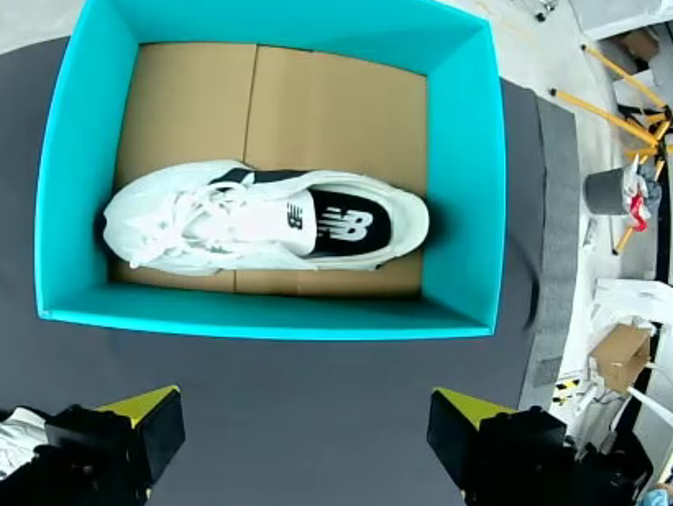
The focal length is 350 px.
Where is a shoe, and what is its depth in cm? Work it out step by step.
Location: (201, 217)
Opposite edges: (265, 171), (265, 268)
Size in the image = 268 − 171 = 97 px
Real size ≈ 7.9 cm
Depth = focal length × real size / size in the image = 350 × 7.9 / 97 = 28.5 cm
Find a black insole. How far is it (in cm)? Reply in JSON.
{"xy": [353, 225], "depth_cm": 31.8}
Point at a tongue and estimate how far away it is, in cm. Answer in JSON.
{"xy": [261, 220], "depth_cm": 26.5}
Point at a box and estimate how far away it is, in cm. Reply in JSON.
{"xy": [294, 10], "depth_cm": 26.3}
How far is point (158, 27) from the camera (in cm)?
27.7
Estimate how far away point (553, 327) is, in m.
0.443
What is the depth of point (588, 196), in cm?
131.7
